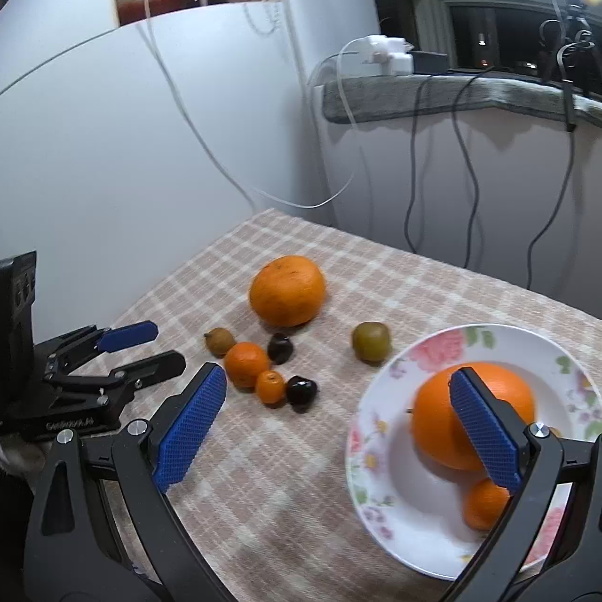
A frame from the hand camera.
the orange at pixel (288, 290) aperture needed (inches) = 2.8
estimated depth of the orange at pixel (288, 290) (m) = 0.247
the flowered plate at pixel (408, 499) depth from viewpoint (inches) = 5.3
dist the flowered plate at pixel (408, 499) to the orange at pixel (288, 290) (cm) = 18.7
